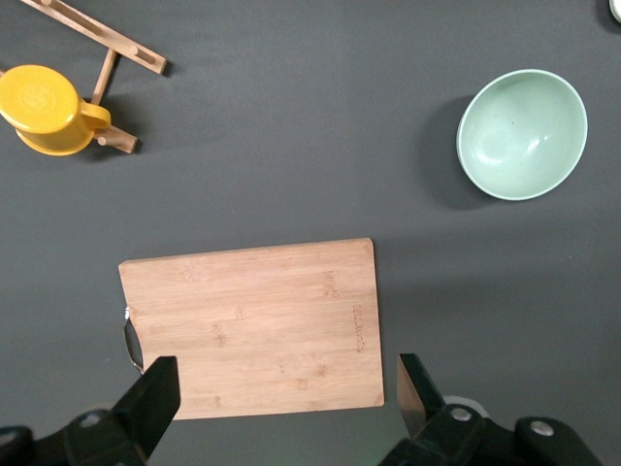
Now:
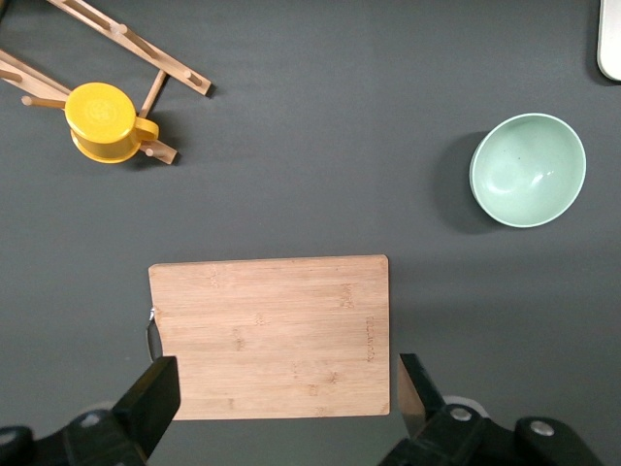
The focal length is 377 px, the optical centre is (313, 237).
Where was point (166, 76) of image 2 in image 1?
[116, 55]
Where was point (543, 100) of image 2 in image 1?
[538, 55]
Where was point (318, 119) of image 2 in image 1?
[287, 93]
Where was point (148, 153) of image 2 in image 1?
[101, 142]
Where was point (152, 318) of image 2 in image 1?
[128, 318]
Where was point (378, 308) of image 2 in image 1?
[365, 295]
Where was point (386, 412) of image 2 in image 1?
[381, 403]
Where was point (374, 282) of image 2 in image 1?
[358, 267]
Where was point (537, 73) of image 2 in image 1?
[529, 24]
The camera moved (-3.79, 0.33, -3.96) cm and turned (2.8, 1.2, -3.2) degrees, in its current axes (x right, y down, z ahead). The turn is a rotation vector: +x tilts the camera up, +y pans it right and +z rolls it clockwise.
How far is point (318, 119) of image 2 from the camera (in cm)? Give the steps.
Match in image 1: (287, 93)
Lens distortion: small
With the camera's turn undone = (287, 93) rotated by (-2.8, -1.2, 3.2) degrees = (287, 112)
Disparity in x = 287 - 318 = -31 px
Pixels from centre = 287 - 313 = -26 px
Depth = (focal length * move right - pixels from centre * move ahead) / disparity = (377 * (-3.79) - (-26) * (-3.96)) / (-31) = (-1428.83 - 102.96) / (-31) = -1531.79 / (-31) = 49.4 cm
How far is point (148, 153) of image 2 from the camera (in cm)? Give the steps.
Match in image 1: (101, 142)
Lens distortion: small
With the camera's turn undone = (101, 142) rotated by (-2.8, -1.2, 3.2) degrees = (98, 149)
Disparity in x = 98 - 148 = -50 px
Pixels from centre = 98 - 313 = -215 px
Depth = (focal length * move right - pixels from centre * move ahead) / disparity = (377 * (-3.79) - (-215) * (-3.96)) / (-50) = (-1428.83 - 851.4) / (-50) = -2280.23 / (-50) = 45.6 cm
